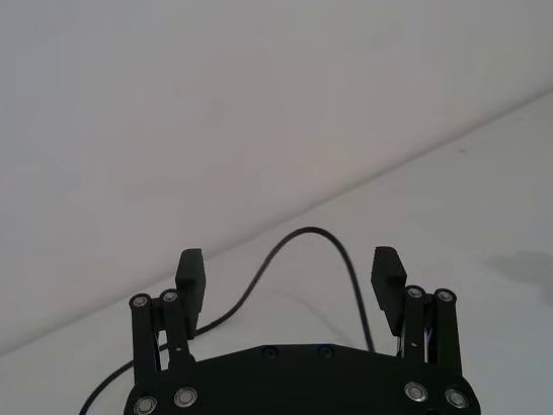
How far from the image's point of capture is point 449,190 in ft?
1.525

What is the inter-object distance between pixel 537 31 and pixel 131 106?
61.1cm

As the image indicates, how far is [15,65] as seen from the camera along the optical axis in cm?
31.0

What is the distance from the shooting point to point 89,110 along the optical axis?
0.347 m

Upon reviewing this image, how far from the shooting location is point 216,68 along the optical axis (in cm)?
39.1

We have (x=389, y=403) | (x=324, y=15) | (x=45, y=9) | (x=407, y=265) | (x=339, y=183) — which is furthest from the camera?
(x=339, y=183)

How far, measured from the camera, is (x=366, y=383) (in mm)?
107

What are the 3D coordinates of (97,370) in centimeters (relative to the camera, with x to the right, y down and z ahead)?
(-15.8, 14.5, 34.7)

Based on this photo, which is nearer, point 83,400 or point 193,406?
point 193,406

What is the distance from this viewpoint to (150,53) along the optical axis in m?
0.355

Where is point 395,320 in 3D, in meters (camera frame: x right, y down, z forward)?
(0.045, 0.043, 0.151)

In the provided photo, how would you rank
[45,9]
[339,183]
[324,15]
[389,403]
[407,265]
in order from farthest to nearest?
1. [339,183]
2. [324,15]
3. [407,265]
4. [45,9]
5. [389,403]

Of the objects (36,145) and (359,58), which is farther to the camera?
(359,58)

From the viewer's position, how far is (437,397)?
103 millimetres

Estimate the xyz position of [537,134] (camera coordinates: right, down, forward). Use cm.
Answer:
(36.9, -10.4, 56.2)

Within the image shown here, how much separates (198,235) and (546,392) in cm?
32.7

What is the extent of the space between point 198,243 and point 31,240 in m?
0.157

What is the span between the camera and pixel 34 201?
0.347 metres

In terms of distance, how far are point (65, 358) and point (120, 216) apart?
14.3 centimetres

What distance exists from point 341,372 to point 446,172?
44.8 cm

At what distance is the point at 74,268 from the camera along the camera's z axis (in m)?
0.380

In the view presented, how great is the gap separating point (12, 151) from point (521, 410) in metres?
0.413

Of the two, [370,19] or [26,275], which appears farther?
[370,19]
